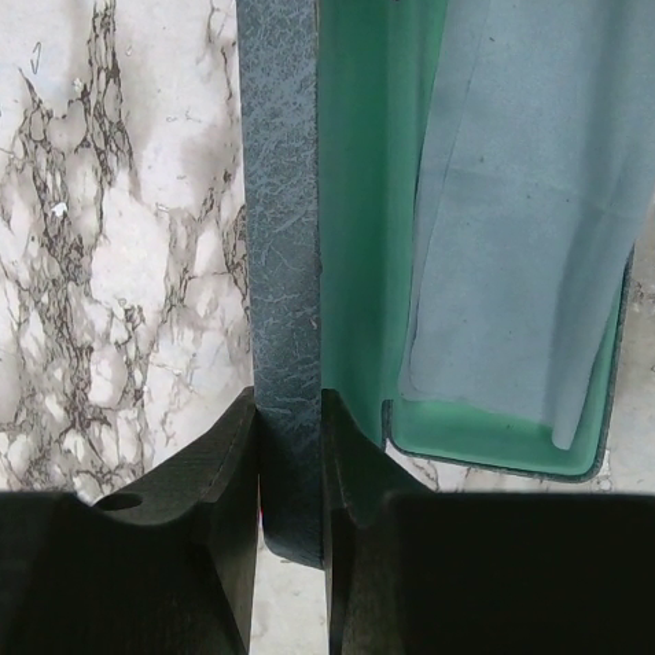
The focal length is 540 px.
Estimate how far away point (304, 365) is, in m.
0.112
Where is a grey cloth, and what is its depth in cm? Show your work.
Pixel: (558, 91)
Edge pixels: (417, 187), (641, 226)
Apparent span = √((641 − 417)² + (226 − 187)²) = 227 px
Physical span ≈ 6.5 cm
Distance from the camera = focal length × physical span ÷ apparent span = 540 × 6.5 ÷ 227 = 15.5 cm
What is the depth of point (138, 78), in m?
0.206
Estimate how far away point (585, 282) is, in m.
0.160
